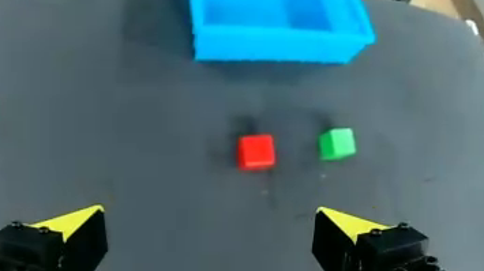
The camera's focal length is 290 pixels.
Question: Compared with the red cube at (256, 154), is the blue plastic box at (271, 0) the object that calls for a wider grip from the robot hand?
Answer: yes

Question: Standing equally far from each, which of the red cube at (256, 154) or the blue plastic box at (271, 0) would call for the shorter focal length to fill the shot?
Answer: the blue plastic box

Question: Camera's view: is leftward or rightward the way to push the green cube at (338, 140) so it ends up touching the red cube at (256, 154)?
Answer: leftward

